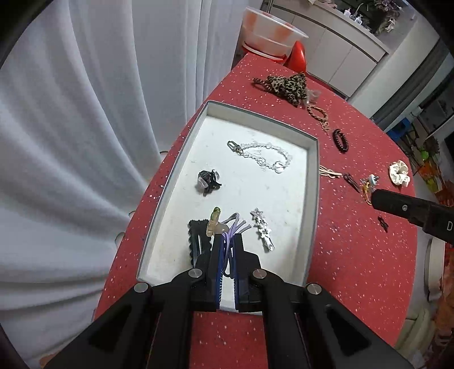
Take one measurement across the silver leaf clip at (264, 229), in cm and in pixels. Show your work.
Physical size ≈ 6.5 cm
Endpoints: (255, 208), (273, 250)
Apparent size = sqrt((273 - 255)^2 + (250 - 208)^2) = 46 px
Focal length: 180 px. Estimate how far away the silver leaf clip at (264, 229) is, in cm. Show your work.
Depth = focal length * physical size / apparent size = 180 * 6.5 / 46 = 25.4 cm
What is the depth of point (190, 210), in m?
0.236
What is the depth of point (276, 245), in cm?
23.7
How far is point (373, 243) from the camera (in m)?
0.268
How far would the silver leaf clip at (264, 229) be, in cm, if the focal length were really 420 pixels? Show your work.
Depth = focal length * physical size / apparent size = 420 * 6.5 / 46 = 59.3 cm
